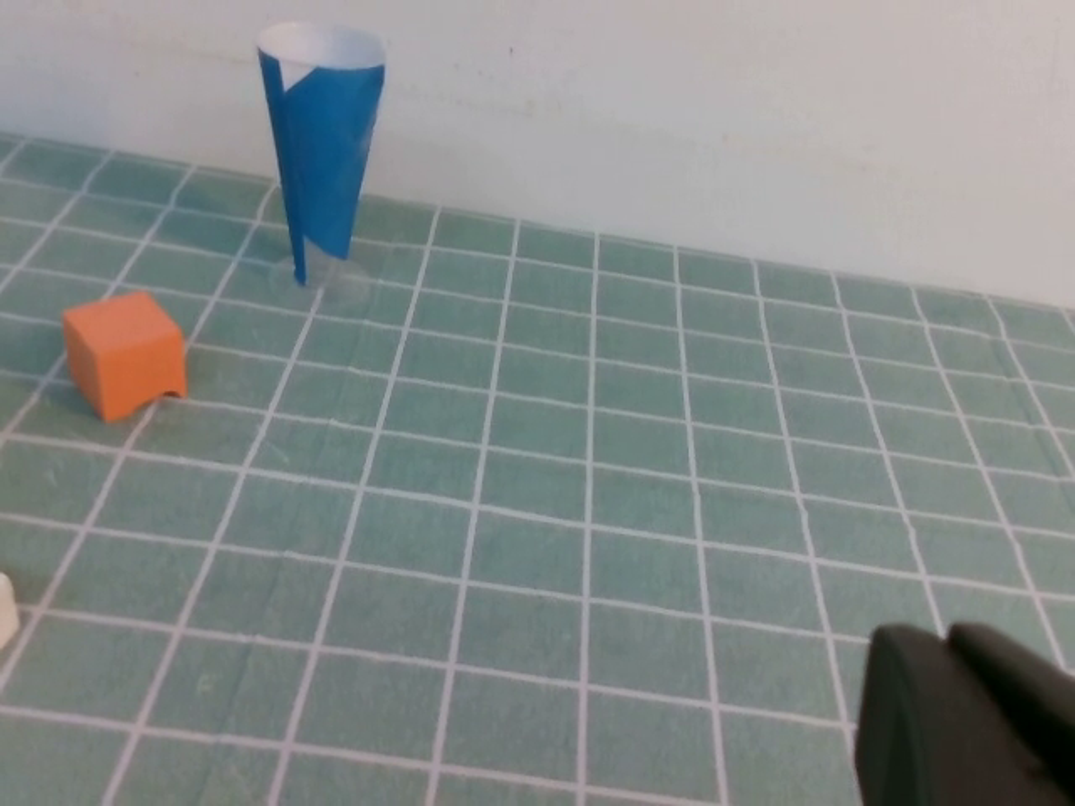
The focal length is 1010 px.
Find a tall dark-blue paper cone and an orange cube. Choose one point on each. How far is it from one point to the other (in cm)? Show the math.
Tall dark-blue paper cone: at (321, 141), depth ≈ 48.4 cm
Orange cube: at (123, 353), depth ≈ 42.7 cm
Difference across the image ≈ 12.6 cm
Depth difference = 48.4 - 42.7 = 5.7 cm
Straight-line distance = √(difference across the image² + depth difference²) = √(12.6² + 5.7²) = 13.8 cm
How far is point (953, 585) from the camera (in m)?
0.453
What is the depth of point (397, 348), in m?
0.509
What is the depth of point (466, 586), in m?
0.404
